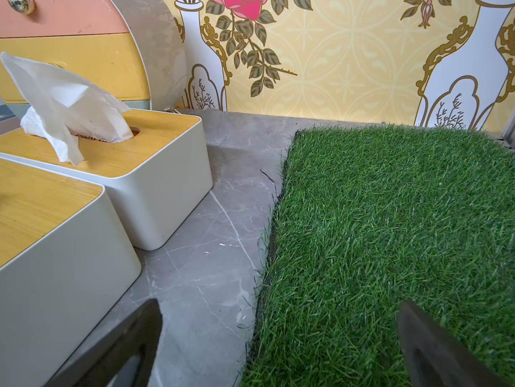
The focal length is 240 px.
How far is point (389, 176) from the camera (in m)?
0.33
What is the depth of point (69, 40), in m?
0.31
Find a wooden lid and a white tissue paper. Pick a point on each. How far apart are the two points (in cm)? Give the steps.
Wooden lid: at (34, 197), depth ≈ 18.9 cm
White tissue paper: at (72, 109), depth ≈ 21.4 cm
Offset across the image ≈ 7.2 cm
Depth offset = 21.4 − 18.9 = 2.5 cm
Distance = √(offset across the image² + depth offset²) = √(7.2² + 2.5²) = 7.6 cm
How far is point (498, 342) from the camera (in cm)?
17.3
